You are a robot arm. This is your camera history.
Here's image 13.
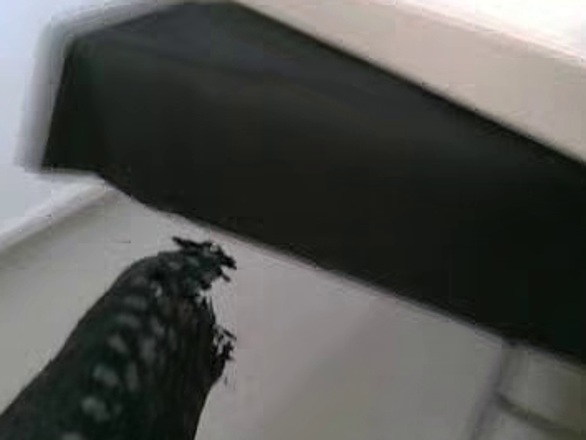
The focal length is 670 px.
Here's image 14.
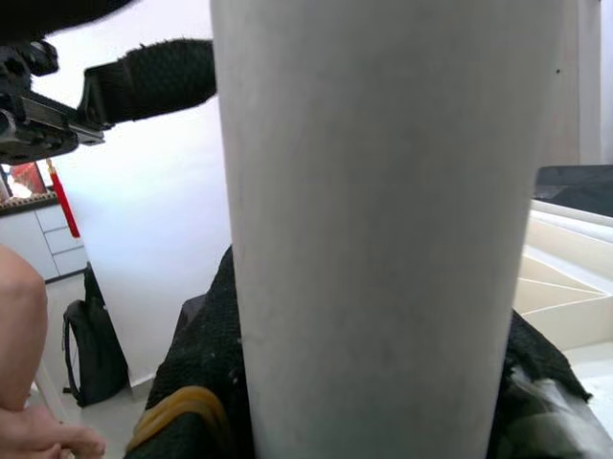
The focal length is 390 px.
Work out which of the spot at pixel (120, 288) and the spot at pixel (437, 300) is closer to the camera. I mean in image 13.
The spot at pixel (120, 288)

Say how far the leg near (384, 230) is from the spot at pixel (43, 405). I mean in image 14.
Around 1101 millimetres

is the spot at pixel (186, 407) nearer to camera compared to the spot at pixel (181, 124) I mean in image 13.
Yes

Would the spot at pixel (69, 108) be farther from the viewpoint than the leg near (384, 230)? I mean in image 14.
Yes

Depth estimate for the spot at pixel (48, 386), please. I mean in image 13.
Around 68 millimetres

